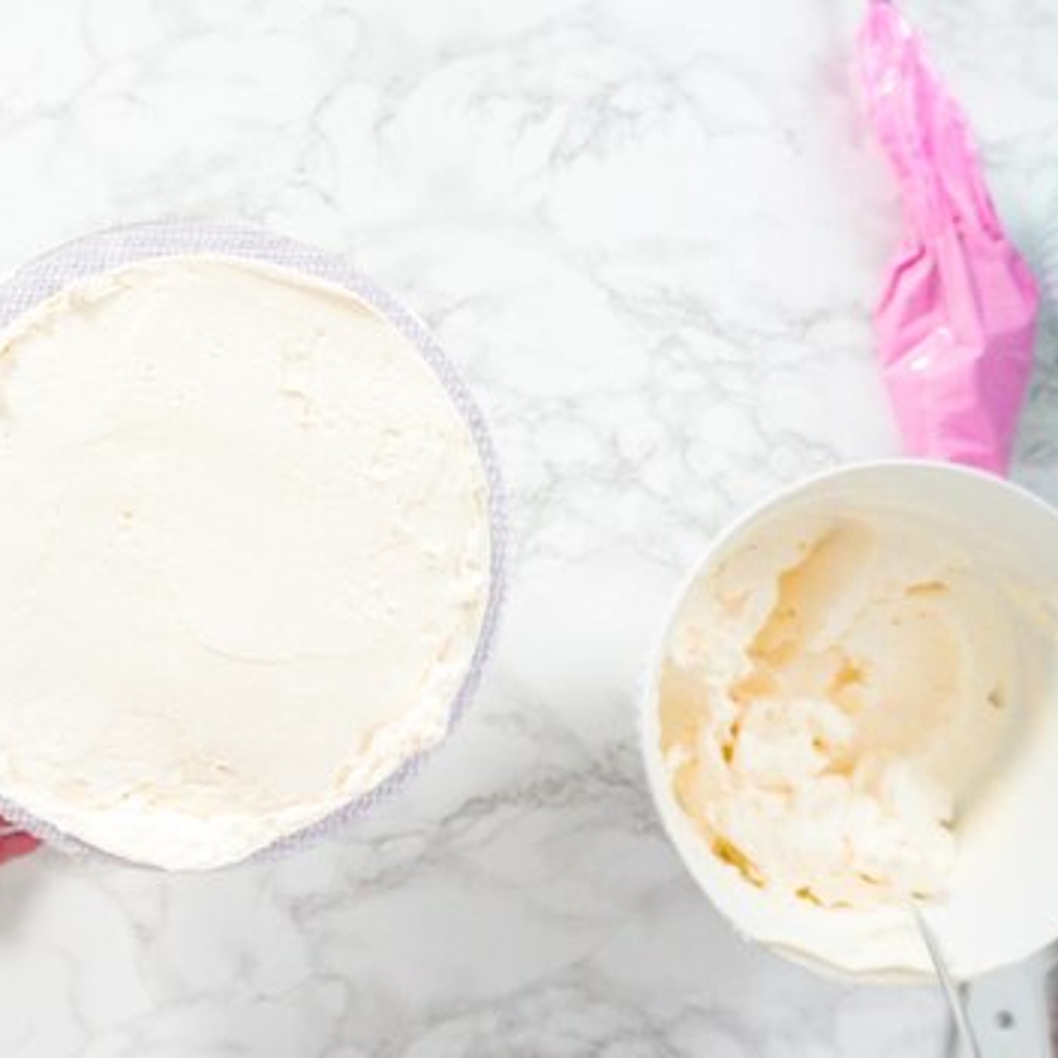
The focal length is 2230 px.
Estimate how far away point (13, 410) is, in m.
0.79
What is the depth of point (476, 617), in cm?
79.0
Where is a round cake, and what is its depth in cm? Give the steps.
Location: (190, 557)
Opposite edges: (16, 798), (371, 311)
Apparent size = √((371 - 16)² + (798 - 311)²) = 603 px
True size ≈ 21.2 cm
Distance = focal length · true size / apparent size = 2230 · 21.2 / 603 = 78.4 cm
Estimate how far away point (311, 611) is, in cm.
78.2
